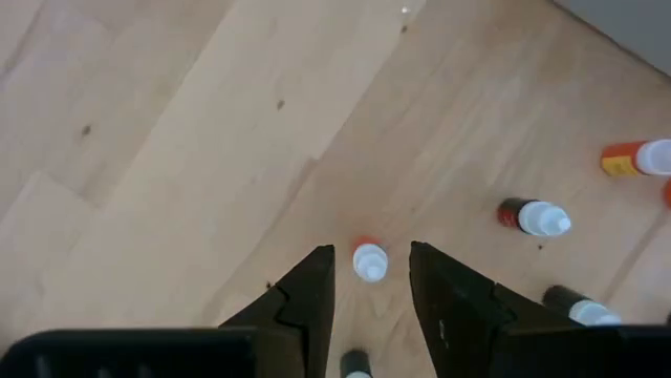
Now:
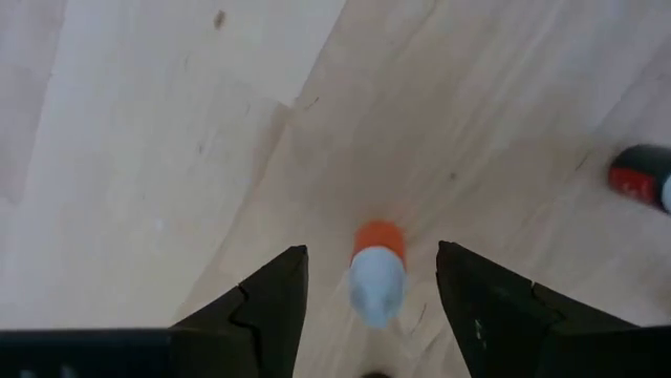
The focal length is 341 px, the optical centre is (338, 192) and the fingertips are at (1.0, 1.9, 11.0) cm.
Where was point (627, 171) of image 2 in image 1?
[505, 210]
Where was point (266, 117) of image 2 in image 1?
[300, 165]
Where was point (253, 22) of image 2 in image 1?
[300, 109]
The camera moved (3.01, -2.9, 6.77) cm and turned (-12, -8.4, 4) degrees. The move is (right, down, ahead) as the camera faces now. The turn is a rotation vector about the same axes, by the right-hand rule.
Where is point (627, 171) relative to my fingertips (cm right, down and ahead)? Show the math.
In image 1: (505, 210)
Lens distortion: small
Without the rotation = (505, 210) rotated by (12, 8.4, -4) degrees = (574, 121)
Shift in x = 574 - 627 = -53 px
Pixels from centre = 574 - 338 = 236 px
Depth = (focal length * move right - pixels from centre * move ahead) / shift = (341 * 3.01 - 236 * 6.77) / (-53) = (1026.41 - 1597.72) / (-53) = -571.31 / (-53) = 10.8 cm
Right of the camera: about 9.3 cm
Down from the camera: about -0.7 cm
From the fingertips = (right, down, depth) - fingertips = (9.3, -0.7, 10.8) - (1.0, 1.9, 11.0) = (8.3, -2.6, -0.2) cm
Would the fingertips close on that exact spot? no
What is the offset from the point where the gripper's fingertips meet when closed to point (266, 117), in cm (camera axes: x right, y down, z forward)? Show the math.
In image 1: (300, 165)
Lens distortion: small
Without the rotation = (300, 165) rotated by (12, 8.4, -4) degrees = (345, 92)
Shift in x = 345 - 266 = 79 px
Pixels from centre = 345 - 338 = 7 px
Depth = (focal length * move right - pixels from centre * move ahead) / shift = (341 * 3.01 - 7 * 6.77) / 79 = (1026.41 - 47.39) / 79 = 979.02 / 79 = 12.4 cm
Right of the camera = (x - centre x) * depth / focal length = (266 - 338) * 12.4 / 341 = -2.6 cm
Down from the camera = (y - centre y) * depth / focal length = (117 - 192) * 12.4 / 341 = -2.7 cm
From the fingertips = (right, down, depth) - fingertips = (-2.6, -2.7, 12.4) - (1.0, 1.9, 11.0) = (-3.6, -4.6, 1.4) cm
Would the fingertips close on that exact spot? no
